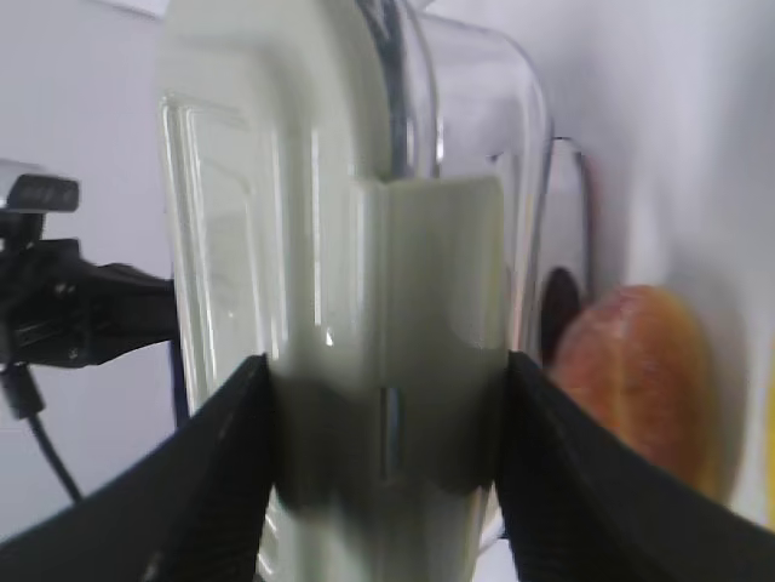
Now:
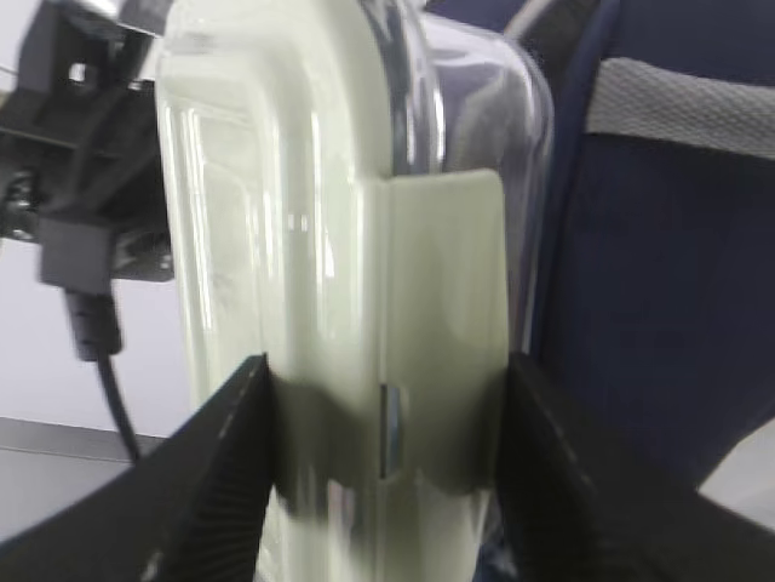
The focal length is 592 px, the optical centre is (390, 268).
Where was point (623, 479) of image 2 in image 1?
on the gripper
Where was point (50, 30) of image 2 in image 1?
out of view
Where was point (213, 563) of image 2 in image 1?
on the gripper
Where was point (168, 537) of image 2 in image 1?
on the gripper
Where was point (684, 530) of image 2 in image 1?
on the gripper
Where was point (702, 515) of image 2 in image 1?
on the gripper
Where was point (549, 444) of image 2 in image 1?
on the gripper
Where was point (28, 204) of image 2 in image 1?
out of view
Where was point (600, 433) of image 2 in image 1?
on the gripper
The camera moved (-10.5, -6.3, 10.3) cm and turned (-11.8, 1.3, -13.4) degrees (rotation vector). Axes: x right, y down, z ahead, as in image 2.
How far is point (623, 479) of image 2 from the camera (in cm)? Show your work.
In image 1: it moves with the camera, so can't triangulate
Estimated depth: about 7.5 cm
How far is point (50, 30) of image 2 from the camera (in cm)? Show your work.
In image 1: out of view, so can't triangulate
Estimated depth: about 20.3 cm
